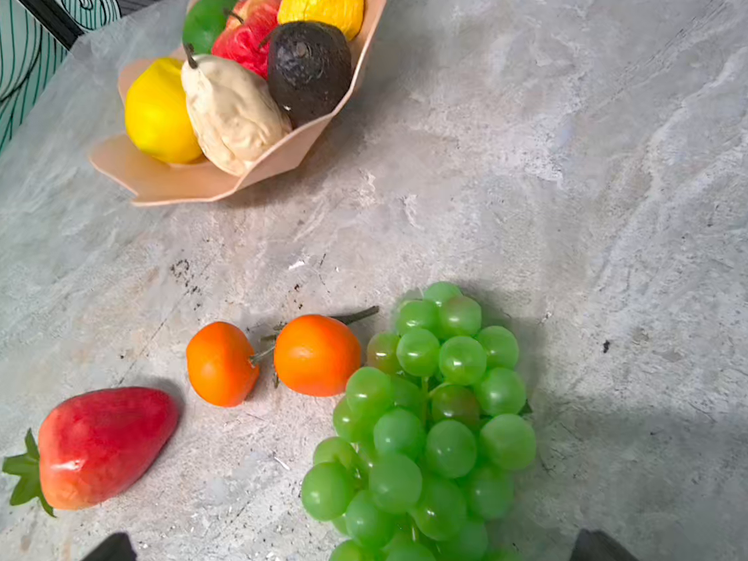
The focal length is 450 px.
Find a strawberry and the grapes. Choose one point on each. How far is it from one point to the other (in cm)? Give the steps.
Strawberry: pixel (103, 447), depth ≈ 24.0 cm
Grapes: pixel (429, 461), depth ≈ 15.5 cm
Gap in the image plane ≈ 16.1 cm
Depth gap = 24.0 − 15.5 = 8.5 cm
Total distance = √(gap in the image plane² + depth gap²) = √(16.1² + 8.5²) = 18.2 cm
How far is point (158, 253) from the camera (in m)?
0.36
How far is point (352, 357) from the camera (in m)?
0.21
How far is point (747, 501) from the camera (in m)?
0.15
